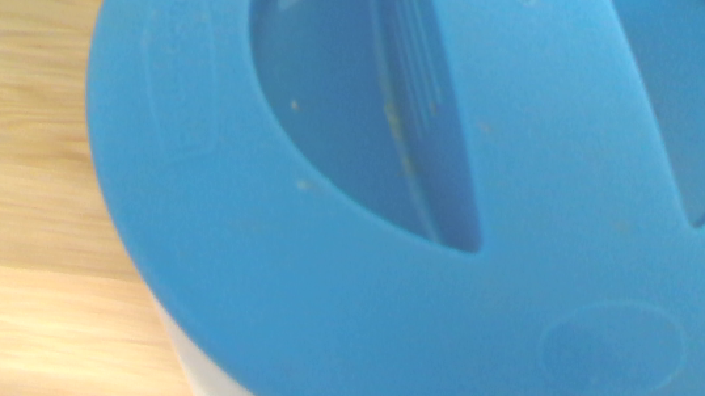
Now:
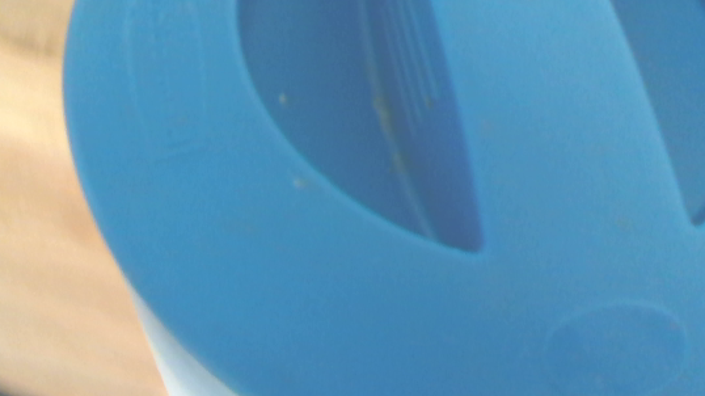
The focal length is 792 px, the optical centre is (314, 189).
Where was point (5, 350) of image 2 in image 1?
out of view
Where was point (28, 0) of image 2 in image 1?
out of view
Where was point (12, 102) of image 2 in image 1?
out of view
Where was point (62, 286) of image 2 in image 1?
out of view
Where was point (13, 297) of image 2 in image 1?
out of view
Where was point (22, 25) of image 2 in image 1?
out of view
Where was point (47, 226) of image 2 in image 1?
out of view
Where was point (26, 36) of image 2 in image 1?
out of view
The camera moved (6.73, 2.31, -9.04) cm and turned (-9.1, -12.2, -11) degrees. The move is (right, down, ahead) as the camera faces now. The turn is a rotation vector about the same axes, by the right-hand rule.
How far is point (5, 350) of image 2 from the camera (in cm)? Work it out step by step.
Match in image 1: out of view, so can't triangulate
Depth ≈ 51.8 cm
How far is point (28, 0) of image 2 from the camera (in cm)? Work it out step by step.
Match in image 1: out of view, so can't triangulate
Depth ≈ 54.6 cm
